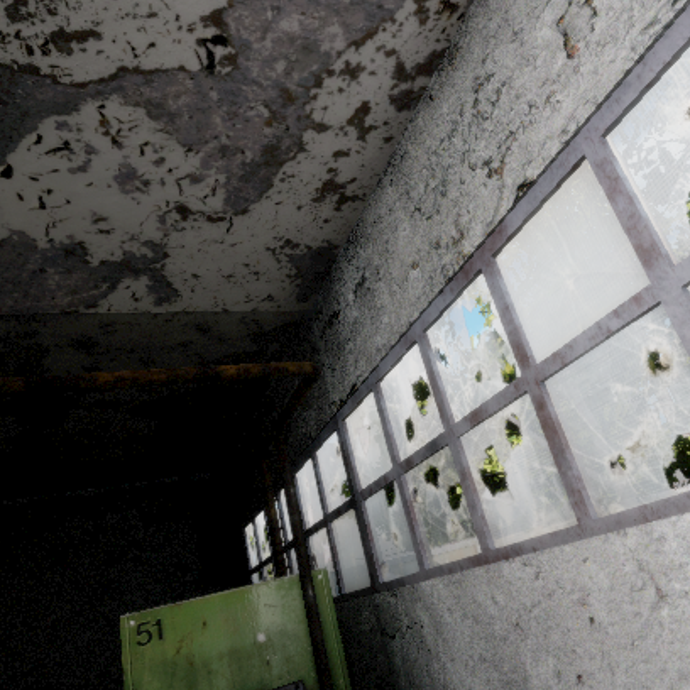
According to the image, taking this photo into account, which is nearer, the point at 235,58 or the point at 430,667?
the point at 235,58

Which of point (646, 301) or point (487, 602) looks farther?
point (487, 602)

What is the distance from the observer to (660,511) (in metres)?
3.18

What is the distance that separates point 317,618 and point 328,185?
15.0 feet

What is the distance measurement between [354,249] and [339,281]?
2.14ft

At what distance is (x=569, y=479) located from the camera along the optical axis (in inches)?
152

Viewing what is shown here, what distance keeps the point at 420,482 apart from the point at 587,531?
66.6 feet

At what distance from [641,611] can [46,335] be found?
7712 millimetres

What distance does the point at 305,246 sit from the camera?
23.6 ft

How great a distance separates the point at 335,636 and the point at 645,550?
3.47 metres

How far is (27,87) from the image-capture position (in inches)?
179

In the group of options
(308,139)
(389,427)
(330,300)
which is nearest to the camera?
(308,139)

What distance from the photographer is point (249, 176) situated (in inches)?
232

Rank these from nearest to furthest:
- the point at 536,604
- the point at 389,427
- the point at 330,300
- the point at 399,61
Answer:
the point at 536,604 < the point at 399,61 < the point at 389,427 < the point at 330,300

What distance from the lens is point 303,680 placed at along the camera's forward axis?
522 cm

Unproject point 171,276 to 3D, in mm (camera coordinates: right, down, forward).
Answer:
(-2213, -874, 7171)

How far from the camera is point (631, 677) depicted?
11.0 feet

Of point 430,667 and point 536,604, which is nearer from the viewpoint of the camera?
point 536,604

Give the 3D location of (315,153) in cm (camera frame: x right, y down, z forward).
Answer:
(-29, -201, 579)

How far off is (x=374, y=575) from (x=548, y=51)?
6.10 metres

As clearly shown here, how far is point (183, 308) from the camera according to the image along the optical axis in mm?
7902

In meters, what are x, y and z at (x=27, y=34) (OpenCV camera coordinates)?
(-2.31, -2.27, 4.20)

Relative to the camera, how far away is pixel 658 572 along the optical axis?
3.15 meters
